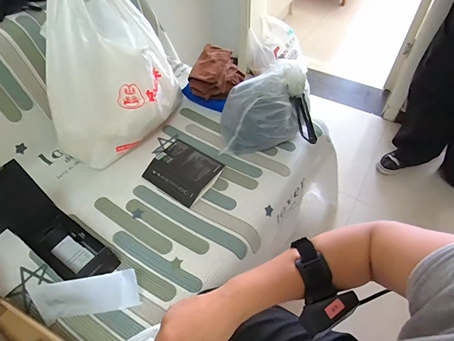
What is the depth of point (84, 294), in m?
0.611
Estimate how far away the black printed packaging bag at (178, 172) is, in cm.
85.9
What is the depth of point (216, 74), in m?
0.969
